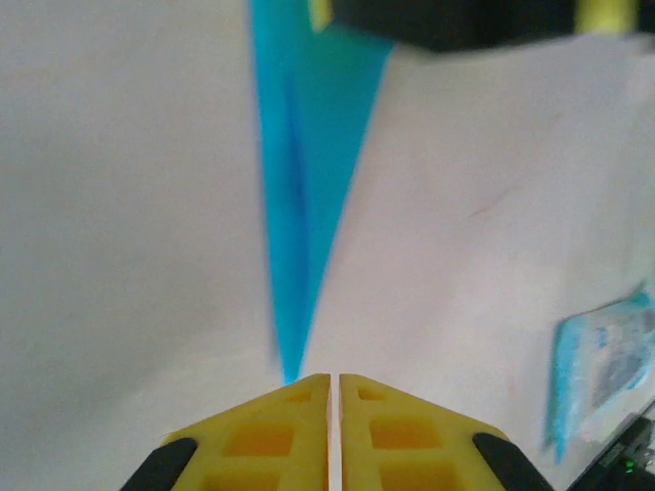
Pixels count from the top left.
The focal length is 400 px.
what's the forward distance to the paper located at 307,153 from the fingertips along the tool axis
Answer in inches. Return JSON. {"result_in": 2.0}
